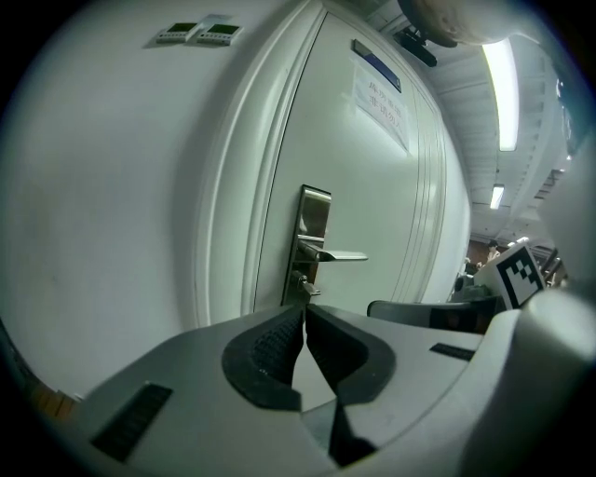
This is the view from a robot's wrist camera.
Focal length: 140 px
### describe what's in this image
A fisheye wrist-camera view shows a gripper with black fingers in front of a closed pale door with a metal lever handle, a paper notice on it, and two small wall panels to the left.

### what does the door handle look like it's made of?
Shiny metal

### Now find how far the point at column 305, row 288 is from the spot at pixel column 270, row 121. Round it.
Approx. 13 inches.

